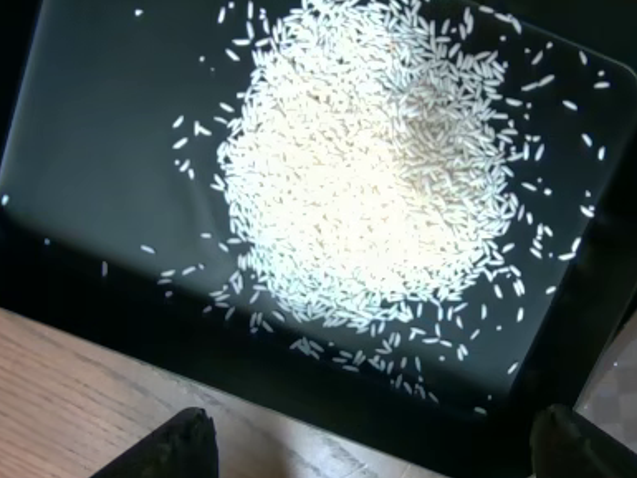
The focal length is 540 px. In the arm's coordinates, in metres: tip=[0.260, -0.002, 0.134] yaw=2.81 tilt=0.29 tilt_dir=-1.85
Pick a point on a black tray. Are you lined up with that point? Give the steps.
Black tray: pixel (19, 253)
Spot straight below the gripper: (372, 271)
Offset right in the image ≈ -0.158 m
Offset up in the image ≈ 0.006 m
Image right, in the arm's axes = (cos(yaw), sin(yaw)) = (cos(2.81), sin(2.81)) = (-0.946, 0.326)
Image up, in the arm's axes = (-sin(yaw), cos(yaw)) = (-0.326, -0.946)
Move = offset right × image right + offset up × image up = -0.158 × (-0.946, 0.326) + 0.006 × (-0.326, -0.946) = (0.148, -0.057) m
New position = tip + move = (0.260, -0.002) + (0.148, -0.057) = (0.408, -0.059) m
Length of the move = √(0.148² + (-0.057)²) = 0.159 m
Lined up (within 0.02 m)? 0.159 ≥ 0.02, so no
